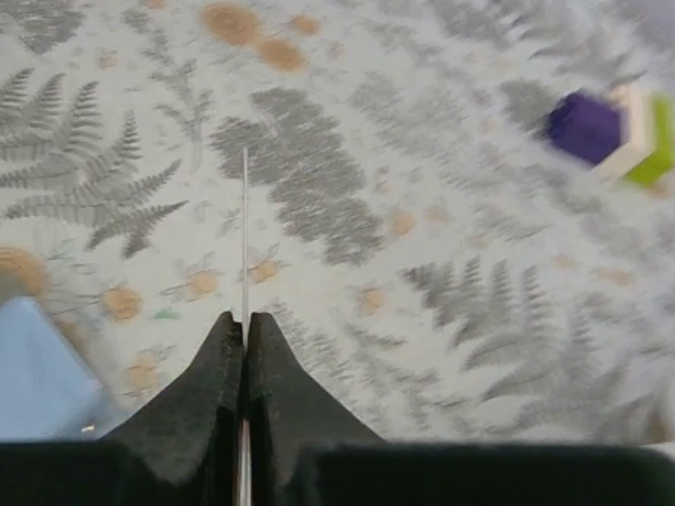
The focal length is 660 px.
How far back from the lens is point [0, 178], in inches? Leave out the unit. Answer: 12.6
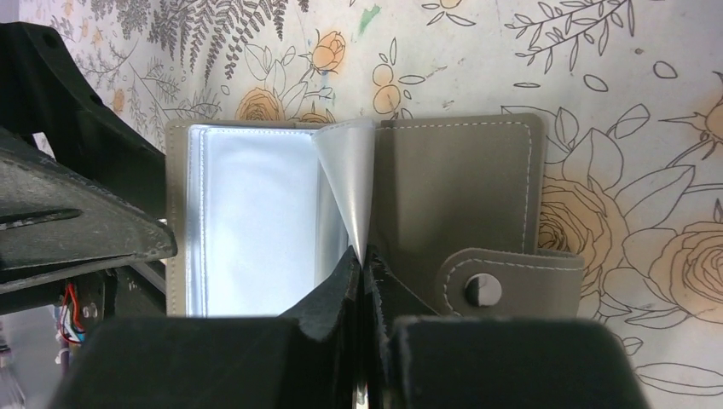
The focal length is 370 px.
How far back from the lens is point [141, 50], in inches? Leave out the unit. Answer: 10.3
